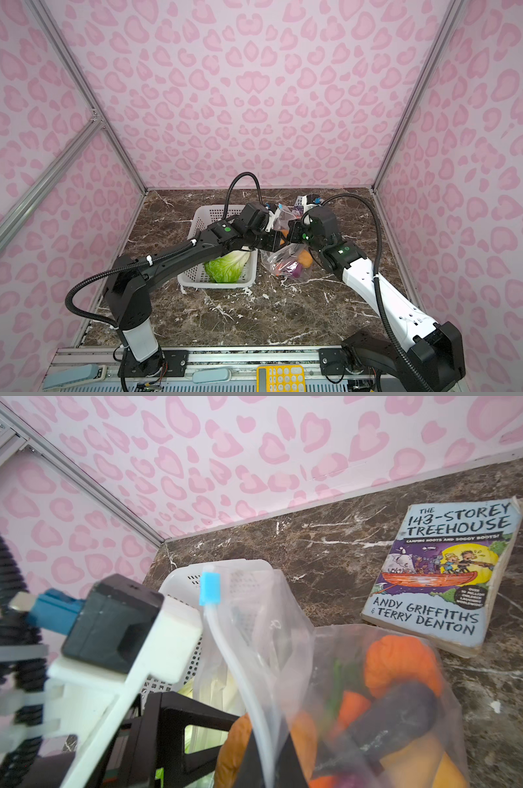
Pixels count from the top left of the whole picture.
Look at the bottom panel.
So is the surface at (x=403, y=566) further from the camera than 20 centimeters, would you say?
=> yes
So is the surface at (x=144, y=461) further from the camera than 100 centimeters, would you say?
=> no
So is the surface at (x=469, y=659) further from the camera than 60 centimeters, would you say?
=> no
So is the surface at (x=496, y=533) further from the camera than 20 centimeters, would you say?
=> yes
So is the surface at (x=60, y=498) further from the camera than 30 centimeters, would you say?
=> yes
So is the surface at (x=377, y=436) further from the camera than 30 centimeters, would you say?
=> yes
